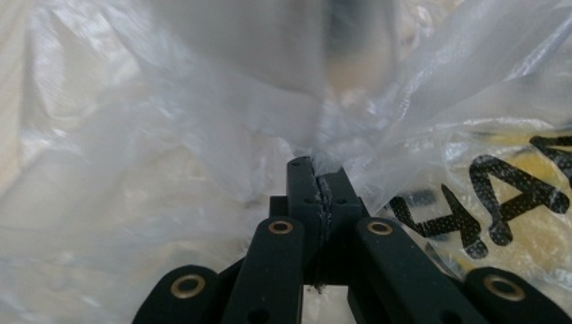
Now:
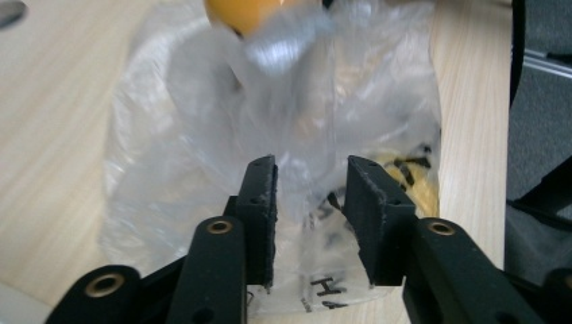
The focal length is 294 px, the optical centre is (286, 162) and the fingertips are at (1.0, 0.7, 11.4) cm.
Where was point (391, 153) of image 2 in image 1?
[528, 127]
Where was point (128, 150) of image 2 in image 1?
[56, 116]
